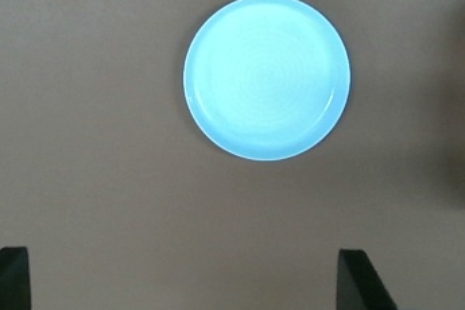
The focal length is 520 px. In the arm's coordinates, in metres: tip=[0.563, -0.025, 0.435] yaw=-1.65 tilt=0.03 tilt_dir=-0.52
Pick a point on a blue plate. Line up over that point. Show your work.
Blue plate: at (267, 62)
Going straight down, the gripper lands at: (202, 114)
Gap right in the picture ≈ 0.076 m
Gap up in the picture ≈ 0.057 m
Picture right, in the arm's axes = (cos(yaw), sin(yaw)) = (cos(-1.65), sin(-1.65)) = (-0.079, -0.997)
Picture up, in the arm's axes = (-sin(yaw), cos(yaw)) = (0.997, -0.079)
Move = gap right × picture right + gap up × picture up = 0.076 × (-0.079, -0.997) + 0.057 × (0.997, -0.079) = (0.051, -0.080) m
New position = tip + move = (0.563, -0.025) + (0.051, -0.080) = (0.614, -0.105) m
Distance to move = √(0.051² + (-0.080)²) = 0.095 m
Lined up already (within 0.02 m)? 0.095 ≥ 0.02, so no
